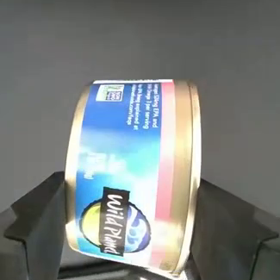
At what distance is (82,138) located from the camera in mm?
94

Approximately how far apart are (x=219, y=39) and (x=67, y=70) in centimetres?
14.8

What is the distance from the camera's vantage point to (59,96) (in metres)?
0.289

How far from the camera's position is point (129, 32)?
0.268 m

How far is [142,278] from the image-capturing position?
1.035ft

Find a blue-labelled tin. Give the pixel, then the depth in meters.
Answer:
[131,172], 0.089 meters

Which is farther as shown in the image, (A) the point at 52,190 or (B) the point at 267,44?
(B) the point at 267,44

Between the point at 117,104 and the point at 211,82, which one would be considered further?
the point at 211,82

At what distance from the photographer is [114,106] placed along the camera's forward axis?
0.099 m

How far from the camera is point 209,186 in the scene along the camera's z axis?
94 millimetres

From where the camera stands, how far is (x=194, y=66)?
0.272 meters

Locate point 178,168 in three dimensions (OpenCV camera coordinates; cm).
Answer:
(1.1, 0.9, 9.0)

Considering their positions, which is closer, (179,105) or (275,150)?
(179,105)

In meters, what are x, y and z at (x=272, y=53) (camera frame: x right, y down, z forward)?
(0.116, -0.076, 0.265)

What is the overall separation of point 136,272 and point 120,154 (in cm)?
26.8

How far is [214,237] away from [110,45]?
232 millimetres

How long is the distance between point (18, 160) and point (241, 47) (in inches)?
10.29

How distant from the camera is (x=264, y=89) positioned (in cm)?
27.3
